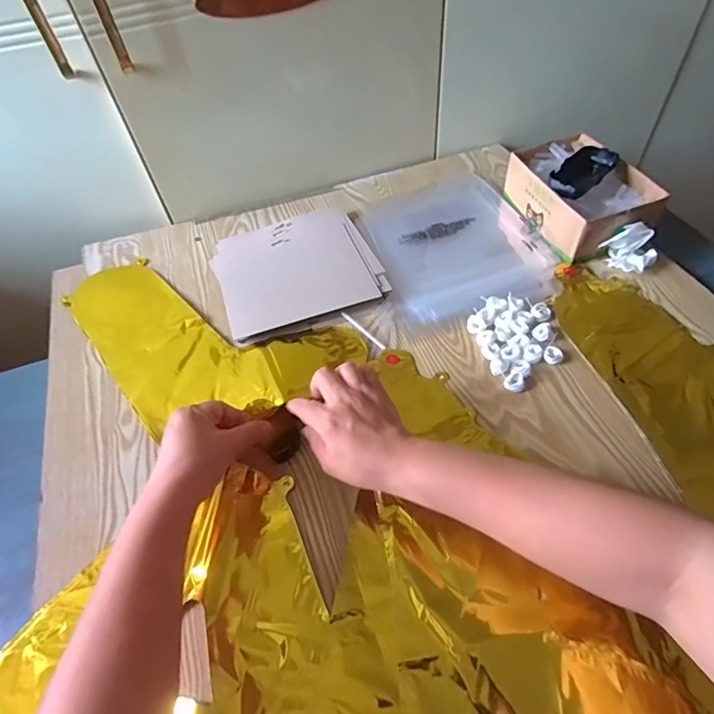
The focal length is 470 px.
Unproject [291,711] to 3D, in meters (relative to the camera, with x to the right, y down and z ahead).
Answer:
(-0.050, 0.271, 0.357)

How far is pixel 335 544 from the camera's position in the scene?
430 millimetres

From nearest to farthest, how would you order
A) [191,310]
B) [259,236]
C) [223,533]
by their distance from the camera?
[223,533], [191,310], [259,236]

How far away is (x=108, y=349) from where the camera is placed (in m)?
0.59

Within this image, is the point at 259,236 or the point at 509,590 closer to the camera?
the point at 509,590

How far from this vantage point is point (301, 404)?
1.483 ft

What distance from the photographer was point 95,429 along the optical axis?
0.53 metres

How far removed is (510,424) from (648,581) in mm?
209

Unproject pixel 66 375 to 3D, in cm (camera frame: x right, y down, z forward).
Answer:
(-35.9, 2.3, 57.6)

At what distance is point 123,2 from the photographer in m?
0.52

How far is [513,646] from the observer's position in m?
0.38

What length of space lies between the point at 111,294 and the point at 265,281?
0.21 meters

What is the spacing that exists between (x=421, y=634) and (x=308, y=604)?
9.8 centimetres

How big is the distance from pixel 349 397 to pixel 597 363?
306 millimetres

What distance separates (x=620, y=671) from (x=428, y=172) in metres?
0.72

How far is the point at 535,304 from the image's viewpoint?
0.59 meters

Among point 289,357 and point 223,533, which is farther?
point 289,357

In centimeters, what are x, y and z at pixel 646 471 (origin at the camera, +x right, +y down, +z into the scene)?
(28.2, 11.2, 45.4)

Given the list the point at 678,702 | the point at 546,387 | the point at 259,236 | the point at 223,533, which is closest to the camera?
the point at 678,702

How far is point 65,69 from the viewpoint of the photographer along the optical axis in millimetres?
559

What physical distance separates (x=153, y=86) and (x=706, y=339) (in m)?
0.75

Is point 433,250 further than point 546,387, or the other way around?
point 433,250

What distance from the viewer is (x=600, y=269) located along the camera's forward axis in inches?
24.75
